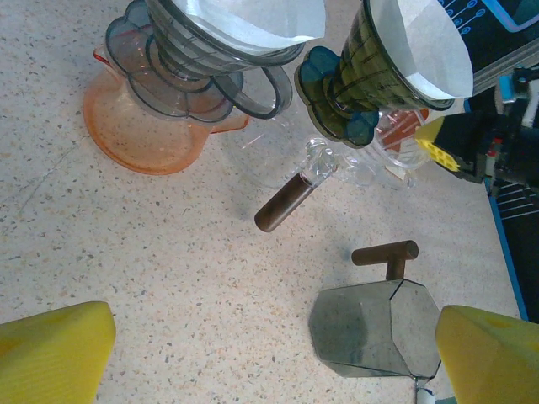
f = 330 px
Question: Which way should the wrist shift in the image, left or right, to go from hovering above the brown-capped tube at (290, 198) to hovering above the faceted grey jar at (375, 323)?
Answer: right

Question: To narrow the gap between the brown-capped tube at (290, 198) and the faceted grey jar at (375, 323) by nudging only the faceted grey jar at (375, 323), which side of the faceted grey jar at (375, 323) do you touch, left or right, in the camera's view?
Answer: right

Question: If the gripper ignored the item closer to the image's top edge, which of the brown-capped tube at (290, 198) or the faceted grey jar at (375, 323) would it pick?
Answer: the faceted grey jar

